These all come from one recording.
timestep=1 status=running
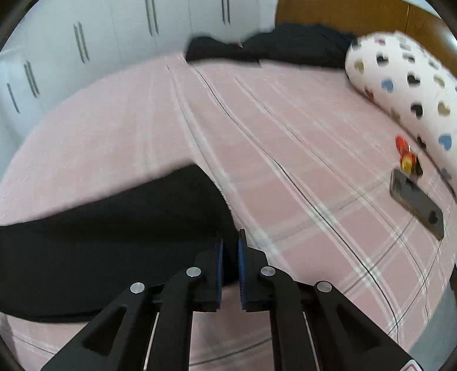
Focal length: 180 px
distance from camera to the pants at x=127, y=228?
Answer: 16.1 cm.
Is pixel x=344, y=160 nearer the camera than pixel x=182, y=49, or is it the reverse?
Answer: Pixel x=344, y=160.
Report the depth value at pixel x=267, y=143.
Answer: 25.4 cm.
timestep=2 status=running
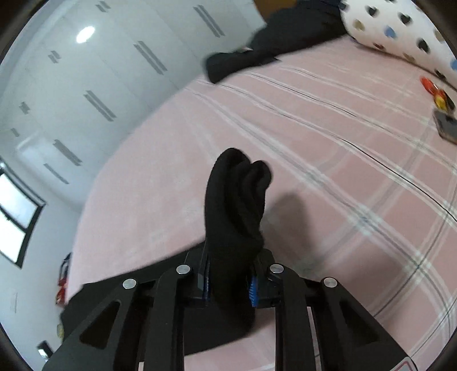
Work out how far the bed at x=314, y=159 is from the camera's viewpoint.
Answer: 20.7 cm.
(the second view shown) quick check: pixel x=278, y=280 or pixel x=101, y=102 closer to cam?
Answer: Pixel x=278, y=280.
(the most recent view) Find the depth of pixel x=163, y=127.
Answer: 64.3 cm.
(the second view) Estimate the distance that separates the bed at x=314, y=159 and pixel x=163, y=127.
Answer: 61.6 cm.
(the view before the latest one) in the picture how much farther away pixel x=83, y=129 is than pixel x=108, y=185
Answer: 11.9 cm.
